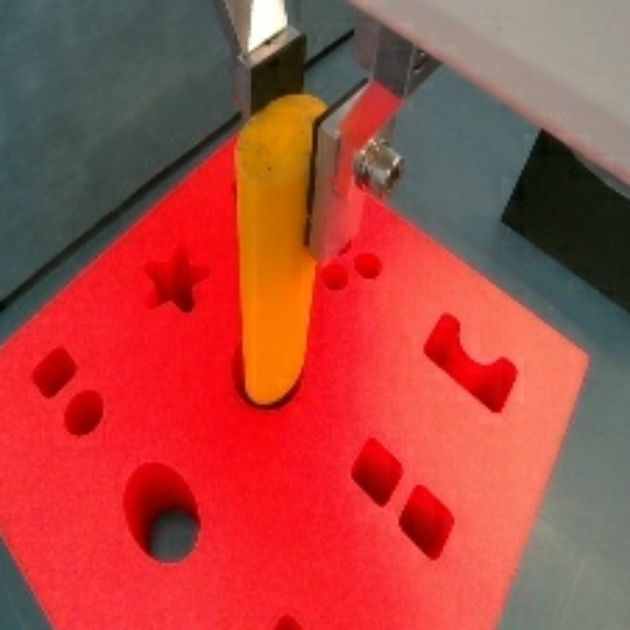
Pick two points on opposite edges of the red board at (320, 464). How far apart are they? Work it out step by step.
Real span ≈ 24.7 cm
Edge pixels: (11, 337), (521, 547)
Apparent span = √((521 − 11)² + (547 − 337)²) = 552 px
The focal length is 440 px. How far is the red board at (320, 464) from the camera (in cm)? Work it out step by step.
Depth = focal length × real span ÷ apparent span = 440 × 24.7 ÷ 552 = 19.7 cm
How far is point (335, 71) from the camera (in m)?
0.425
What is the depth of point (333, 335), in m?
0.224
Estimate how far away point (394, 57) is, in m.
0.094
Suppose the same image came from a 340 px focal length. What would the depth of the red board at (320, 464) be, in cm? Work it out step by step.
Depth = focal length × real span ÷ apparent span = 340 × 24.7 ÷ 552 = 15.2 cm
